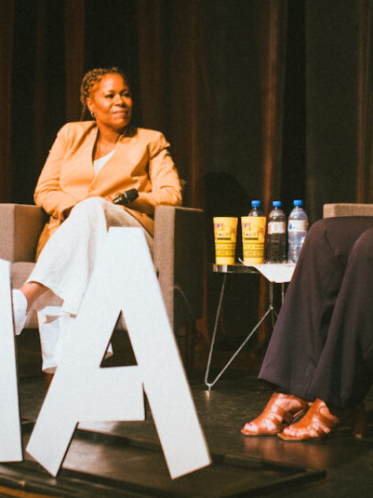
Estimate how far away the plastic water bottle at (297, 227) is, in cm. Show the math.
Opposite edges: (296, 199), (296, 263)
True size ≈ 21.9 cm
Apparent size = 263 - 199 = 64 px
Focal length ≈ 840 px
Distance = focal length * true size / apparent size = 840 * 21.9 / 64 = 287.4 cm
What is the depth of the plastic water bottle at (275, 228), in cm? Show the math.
Opposite edges: (277, 200), (275, 263)
True size ≈ 22.8 cm
Apparent size = sqrt((277 - 275)^2 + (263 - 200)^2) = 63 px
Distance = focal length * true size / apparent size = 840 * 22.8 / 63 = 304.0 cm
